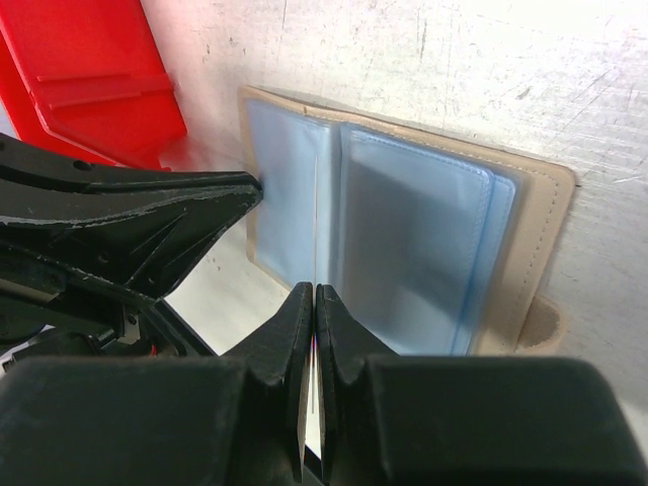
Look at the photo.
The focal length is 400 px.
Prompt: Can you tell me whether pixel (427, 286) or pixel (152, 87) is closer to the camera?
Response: Pixel (427, 286).

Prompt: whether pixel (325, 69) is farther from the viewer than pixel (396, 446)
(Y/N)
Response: Y.

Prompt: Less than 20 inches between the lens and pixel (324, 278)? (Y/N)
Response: Y.

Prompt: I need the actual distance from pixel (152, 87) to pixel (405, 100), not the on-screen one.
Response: Around 6.8 inches.

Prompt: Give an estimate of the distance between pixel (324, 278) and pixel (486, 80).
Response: Around 4.4 inches.

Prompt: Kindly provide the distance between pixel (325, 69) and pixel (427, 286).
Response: Around 3.7 inches.

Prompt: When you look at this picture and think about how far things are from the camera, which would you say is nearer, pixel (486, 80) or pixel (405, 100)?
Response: Pixel (486, 80).

